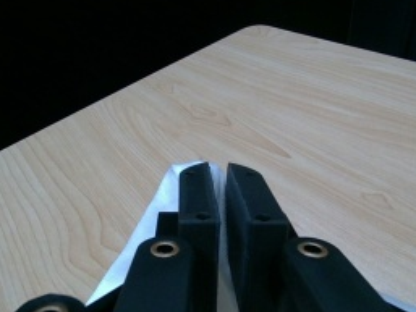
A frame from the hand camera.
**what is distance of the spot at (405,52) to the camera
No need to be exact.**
1.34 meters

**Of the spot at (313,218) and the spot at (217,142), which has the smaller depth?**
the spot at (313,218)

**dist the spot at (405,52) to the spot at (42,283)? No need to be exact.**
1.46 meters

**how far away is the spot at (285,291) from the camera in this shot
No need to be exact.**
0.07 meters

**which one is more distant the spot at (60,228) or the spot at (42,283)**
the spot at (60,228)

